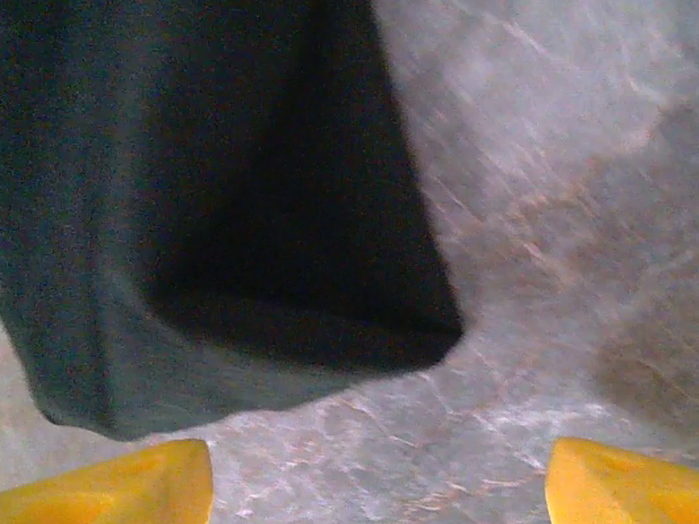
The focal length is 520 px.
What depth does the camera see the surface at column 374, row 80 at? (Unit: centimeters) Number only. 10.4
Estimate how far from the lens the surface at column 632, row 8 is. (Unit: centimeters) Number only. 7.5
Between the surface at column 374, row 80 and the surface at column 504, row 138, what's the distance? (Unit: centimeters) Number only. 3.0
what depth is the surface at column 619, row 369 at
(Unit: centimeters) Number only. 9.4
